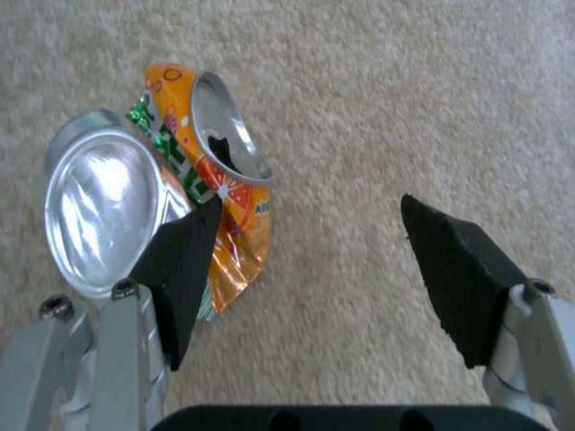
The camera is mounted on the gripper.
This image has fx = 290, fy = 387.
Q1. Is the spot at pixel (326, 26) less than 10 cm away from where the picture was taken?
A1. Nope.

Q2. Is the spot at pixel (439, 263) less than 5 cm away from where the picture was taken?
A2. Nope.

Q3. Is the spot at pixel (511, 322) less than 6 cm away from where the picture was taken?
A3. Nope.

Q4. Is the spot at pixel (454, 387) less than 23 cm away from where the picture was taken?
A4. Yep.

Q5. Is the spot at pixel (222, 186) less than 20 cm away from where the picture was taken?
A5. Yep.

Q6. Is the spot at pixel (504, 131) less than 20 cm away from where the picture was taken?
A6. Nope.

